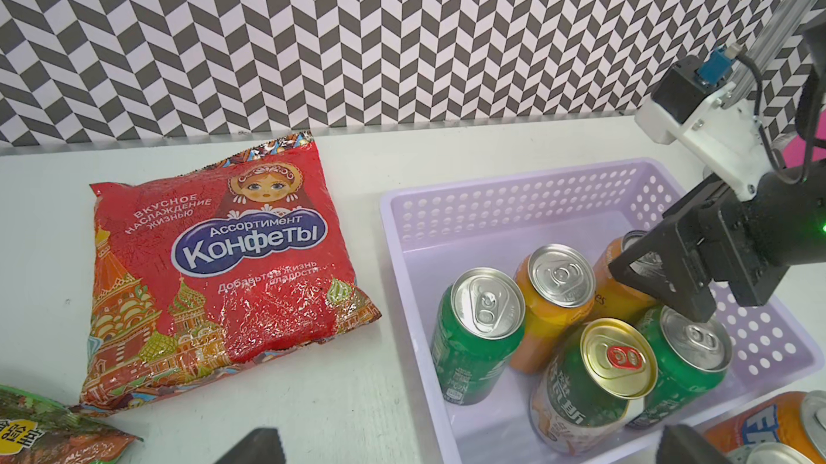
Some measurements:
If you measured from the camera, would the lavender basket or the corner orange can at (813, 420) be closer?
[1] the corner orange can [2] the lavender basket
1

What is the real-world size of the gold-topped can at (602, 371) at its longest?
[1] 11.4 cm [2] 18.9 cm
1

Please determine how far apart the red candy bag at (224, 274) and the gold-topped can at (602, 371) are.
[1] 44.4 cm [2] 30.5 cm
2

